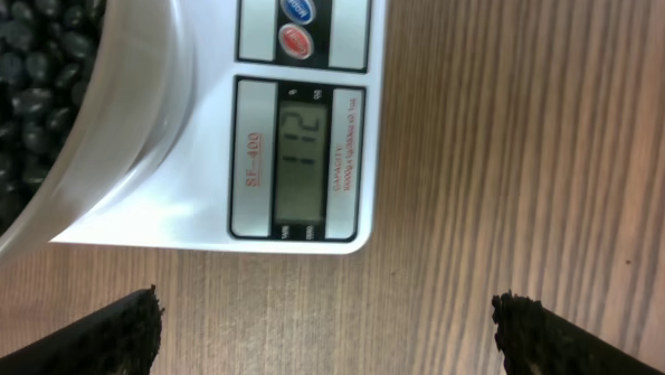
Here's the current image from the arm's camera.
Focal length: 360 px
distance from camera to the point at x=500, y=7: 169mm
distance from camera to the point at x=380, y=149: 173mm
3D distance between the point at x=145, y=297 and the point at x=380, y=149: 117mm
closer: the point at x=291, y=132 or the point at x=389, y=221: The point at x=291, y=132
the point at x=145, y=297 depth value: 90mm
